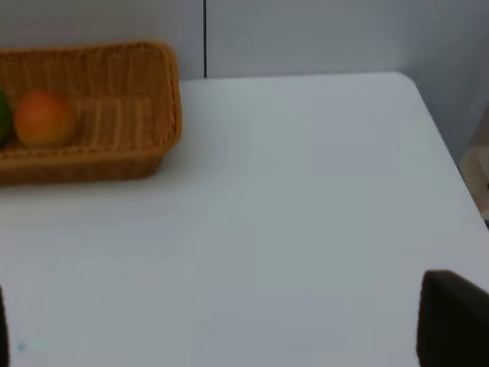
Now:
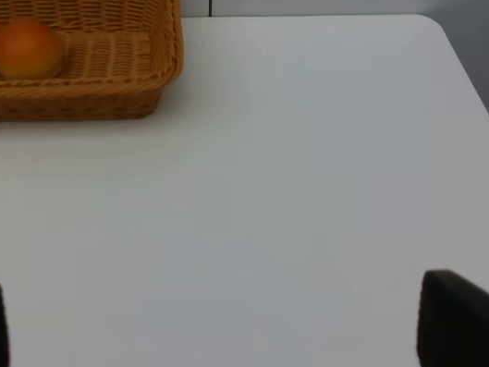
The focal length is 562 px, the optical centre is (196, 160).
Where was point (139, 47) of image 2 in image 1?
[142, 112]
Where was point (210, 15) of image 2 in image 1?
[205, 76]
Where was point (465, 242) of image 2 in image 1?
hidden
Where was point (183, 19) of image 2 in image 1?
[181, 85]
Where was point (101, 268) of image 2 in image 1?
[113, 318]
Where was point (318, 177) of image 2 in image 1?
[304, 229]
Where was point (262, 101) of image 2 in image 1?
[254, 158]
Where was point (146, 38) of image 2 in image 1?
[149, 102]
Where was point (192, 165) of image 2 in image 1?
[192, 220]
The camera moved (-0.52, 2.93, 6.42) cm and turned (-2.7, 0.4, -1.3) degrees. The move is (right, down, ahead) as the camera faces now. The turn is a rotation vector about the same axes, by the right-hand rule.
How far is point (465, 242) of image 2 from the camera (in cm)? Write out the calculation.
Match in image 1: hidden, so can't triangulate
Depth by eye ≈ 44.5 cm
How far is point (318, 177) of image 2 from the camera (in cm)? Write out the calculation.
Match in image 1: (304, 229)
Lens distortion: small
With the camera's turn undone = (304, 229) rotated by (2.7, -0.4, 1.3) degrees = (298, 205)
Parallax in y = 205 - 177 = 28 px
Pixels from centre = 205 - 160 = 45 px
Depth = (focal length * move down - pixels from centre * move ahead) / parallax = (562 * 2.93 - 45 * 6.42) / 28 = (1646.66 - 288.9) / 28 = 1357.76 / 28 = 48.5 cm
